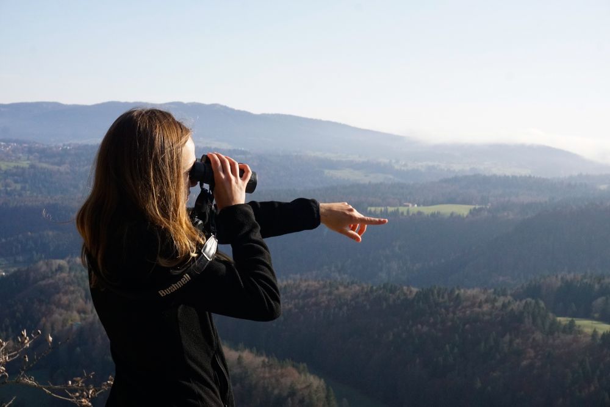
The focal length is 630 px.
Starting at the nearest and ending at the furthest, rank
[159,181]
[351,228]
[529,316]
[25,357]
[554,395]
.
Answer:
[159,181]
[351,228]
[25,357]
[554,395]
[529,316]

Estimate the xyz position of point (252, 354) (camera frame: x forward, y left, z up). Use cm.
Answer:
(4903, 409, -1169)

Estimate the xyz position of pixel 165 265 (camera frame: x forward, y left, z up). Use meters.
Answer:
(2.04, 0.45, -0.20)

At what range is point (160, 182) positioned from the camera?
6.86 ft

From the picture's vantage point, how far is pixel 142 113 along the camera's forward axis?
2.18 metres

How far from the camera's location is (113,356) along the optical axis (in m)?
2.35

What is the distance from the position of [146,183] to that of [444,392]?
1983 inches

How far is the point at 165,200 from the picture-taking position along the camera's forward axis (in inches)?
82.7

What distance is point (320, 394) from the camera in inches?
1671

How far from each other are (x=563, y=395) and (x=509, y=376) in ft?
15.6

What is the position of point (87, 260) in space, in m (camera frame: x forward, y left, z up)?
(2.28, 0.78, -0.21)

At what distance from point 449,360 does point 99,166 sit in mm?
52078

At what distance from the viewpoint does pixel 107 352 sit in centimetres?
5200

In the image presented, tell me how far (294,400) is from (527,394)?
54.0 feet

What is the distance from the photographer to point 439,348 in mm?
53750

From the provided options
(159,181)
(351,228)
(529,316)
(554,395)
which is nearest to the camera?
(159,181)

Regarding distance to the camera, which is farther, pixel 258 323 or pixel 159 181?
pixel 258 323

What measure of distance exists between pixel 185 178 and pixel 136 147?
21 centimetres

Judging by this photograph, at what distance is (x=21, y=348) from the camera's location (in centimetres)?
535

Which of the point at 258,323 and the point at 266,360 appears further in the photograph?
the point at 258,323

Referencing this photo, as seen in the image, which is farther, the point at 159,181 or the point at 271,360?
the point at 271,360

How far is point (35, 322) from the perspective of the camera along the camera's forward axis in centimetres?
5934

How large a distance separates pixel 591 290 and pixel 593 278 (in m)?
3.65
